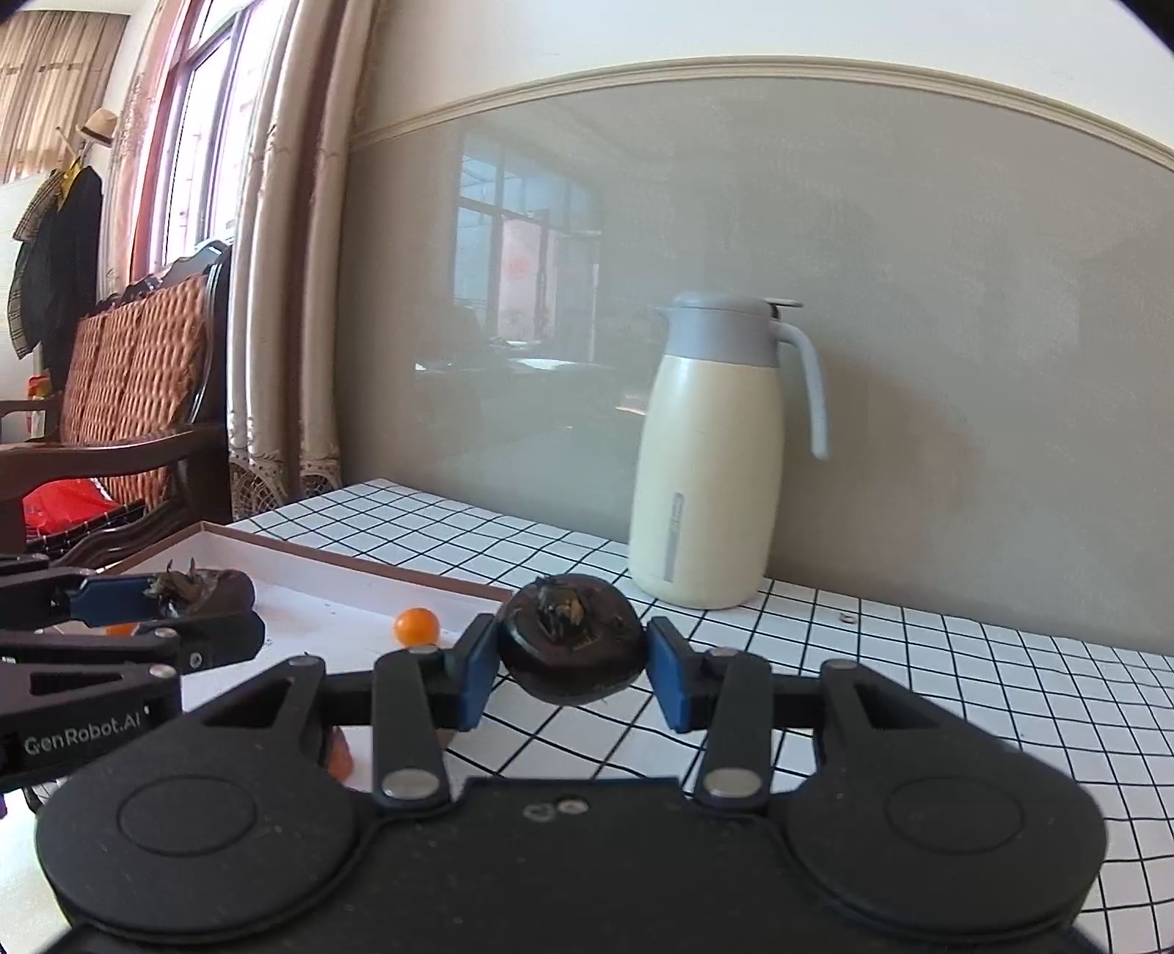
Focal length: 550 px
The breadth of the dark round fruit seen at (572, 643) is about 1.4 inches.
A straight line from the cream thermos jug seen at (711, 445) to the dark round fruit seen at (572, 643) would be 13.2 inches long.
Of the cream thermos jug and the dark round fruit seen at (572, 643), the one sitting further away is the cream thermos jug.
